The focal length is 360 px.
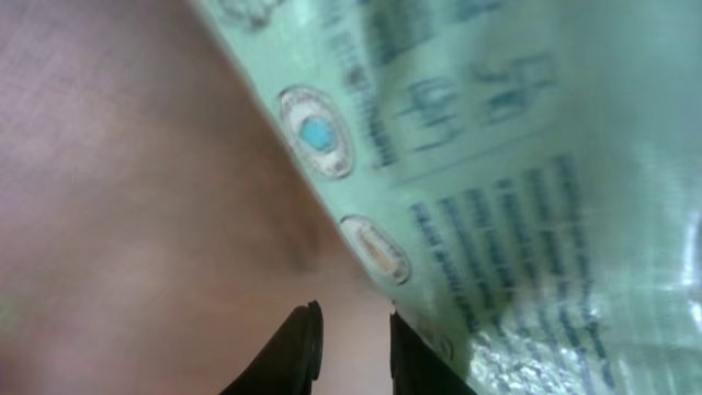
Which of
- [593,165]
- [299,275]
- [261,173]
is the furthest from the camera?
[299,275]

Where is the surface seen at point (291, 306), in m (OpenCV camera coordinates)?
(-0.018, 0.035, 0.114)

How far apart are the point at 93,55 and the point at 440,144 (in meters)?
0.071

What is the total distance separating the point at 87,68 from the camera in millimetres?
73

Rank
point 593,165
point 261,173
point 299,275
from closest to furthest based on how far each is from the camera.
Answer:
1. point 593,165
2. point 261,173
3. point 299,275

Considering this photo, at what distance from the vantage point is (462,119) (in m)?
0.062

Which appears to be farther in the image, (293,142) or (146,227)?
(146,227)

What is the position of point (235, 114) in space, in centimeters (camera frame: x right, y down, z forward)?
(-2.4, -1.7, 7.5)

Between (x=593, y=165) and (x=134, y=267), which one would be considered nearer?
(x=593, y=165)

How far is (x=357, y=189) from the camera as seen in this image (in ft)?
0.243

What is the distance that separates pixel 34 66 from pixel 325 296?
0.293ft

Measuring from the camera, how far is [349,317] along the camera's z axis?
0.371 feet

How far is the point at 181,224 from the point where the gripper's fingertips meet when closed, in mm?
53

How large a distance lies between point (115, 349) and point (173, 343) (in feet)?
0.105

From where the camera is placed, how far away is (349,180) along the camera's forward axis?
0.241ft

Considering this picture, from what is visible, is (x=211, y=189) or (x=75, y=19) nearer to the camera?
(x=75, y=19)

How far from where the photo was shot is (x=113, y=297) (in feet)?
0.409

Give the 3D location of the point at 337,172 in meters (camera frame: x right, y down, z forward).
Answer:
(-0.002, -0.005, 0.073)

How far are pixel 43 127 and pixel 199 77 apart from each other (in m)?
0.045

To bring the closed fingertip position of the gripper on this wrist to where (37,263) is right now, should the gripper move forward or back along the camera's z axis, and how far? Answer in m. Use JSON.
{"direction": "forward", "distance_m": 0.023}

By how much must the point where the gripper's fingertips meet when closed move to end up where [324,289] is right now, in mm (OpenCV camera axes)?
(-7, -7, 11)

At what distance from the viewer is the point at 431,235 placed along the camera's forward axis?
7.6cm

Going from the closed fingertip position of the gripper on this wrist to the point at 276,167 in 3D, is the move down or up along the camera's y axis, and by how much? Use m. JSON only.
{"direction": "up", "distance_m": 0.041}

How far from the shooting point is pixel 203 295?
0.116 m

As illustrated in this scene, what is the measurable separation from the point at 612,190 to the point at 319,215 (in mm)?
61

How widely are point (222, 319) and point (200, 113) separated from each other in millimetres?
79

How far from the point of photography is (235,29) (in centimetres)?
6.3
